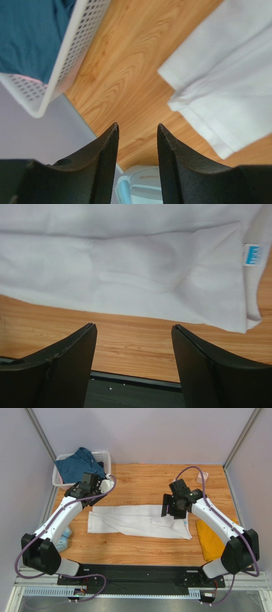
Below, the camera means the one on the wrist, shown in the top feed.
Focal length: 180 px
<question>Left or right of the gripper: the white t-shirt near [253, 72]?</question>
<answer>Pretty sure it's right.</answer>
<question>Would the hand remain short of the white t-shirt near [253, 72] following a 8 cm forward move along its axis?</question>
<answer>yep</answer>
